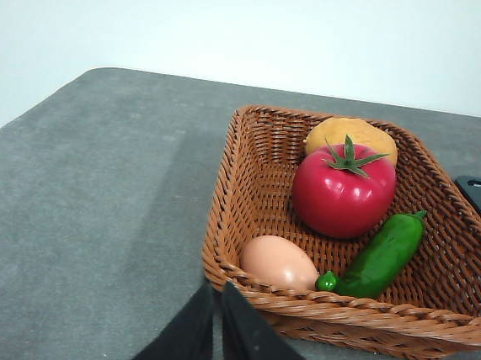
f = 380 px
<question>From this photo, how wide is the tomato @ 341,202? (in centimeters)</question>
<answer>About 7.7 cm.</answer>
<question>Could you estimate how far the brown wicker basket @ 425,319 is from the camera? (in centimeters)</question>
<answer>Its depth is about 19.9 cm.</answer>
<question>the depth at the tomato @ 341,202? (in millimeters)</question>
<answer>Depth: 292 mm.</answer>
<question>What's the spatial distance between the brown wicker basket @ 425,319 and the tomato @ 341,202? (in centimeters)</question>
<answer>Around 11.2 cm.</answer>
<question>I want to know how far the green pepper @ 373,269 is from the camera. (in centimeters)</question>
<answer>Looks like 26.3 cm.</answer>
